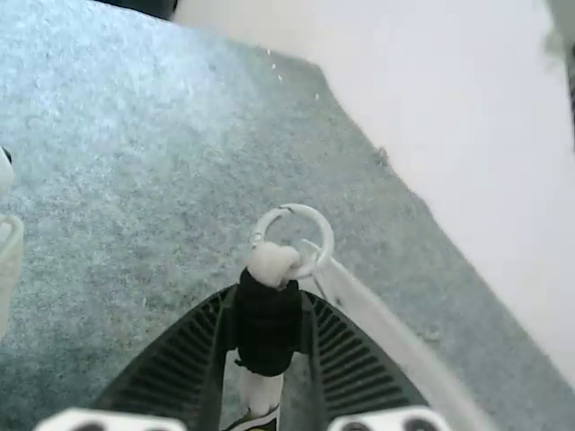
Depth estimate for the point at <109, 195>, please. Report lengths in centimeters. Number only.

31.1

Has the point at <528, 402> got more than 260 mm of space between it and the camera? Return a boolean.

true

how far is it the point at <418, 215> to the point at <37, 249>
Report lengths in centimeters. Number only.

42.7

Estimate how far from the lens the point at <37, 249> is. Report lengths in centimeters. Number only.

25.7

